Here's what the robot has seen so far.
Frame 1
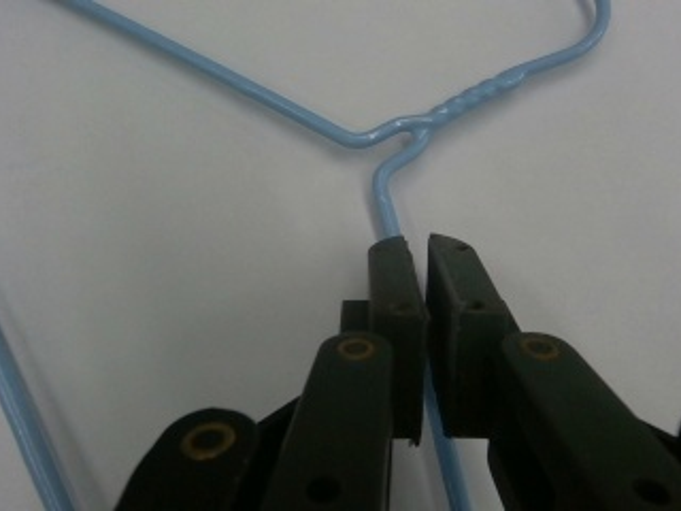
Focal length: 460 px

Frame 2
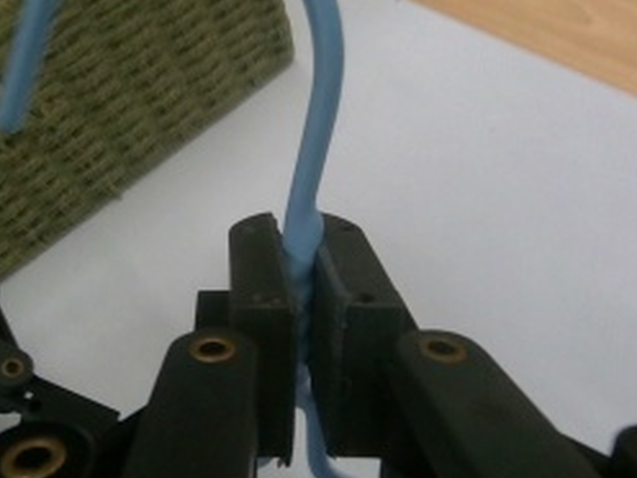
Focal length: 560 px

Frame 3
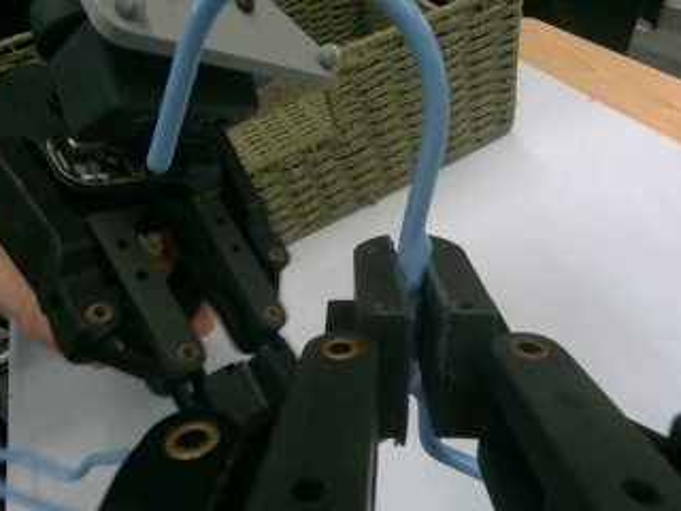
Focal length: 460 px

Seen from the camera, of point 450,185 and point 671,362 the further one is point 450,185.
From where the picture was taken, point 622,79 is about 42.4 cm away.
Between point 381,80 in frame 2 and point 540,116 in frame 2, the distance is 8.4 cm.
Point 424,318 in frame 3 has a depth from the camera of 9.0 cm.
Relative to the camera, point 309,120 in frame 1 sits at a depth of 13.4 cm.
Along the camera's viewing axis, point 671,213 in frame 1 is 12.6 cm out.
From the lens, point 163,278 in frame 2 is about 26.9 cm away.
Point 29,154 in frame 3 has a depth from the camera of 12.4 cm.
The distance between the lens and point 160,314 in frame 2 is 25.8 cm.
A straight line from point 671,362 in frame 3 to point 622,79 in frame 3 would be 30.6 cm long.
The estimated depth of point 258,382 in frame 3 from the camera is 13.9 cm.
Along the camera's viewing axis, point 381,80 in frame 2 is 32.0 cm out.
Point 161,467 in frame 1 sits 5.3 cm from the camera.
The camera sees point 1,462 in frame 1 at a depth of 11.0 cm.
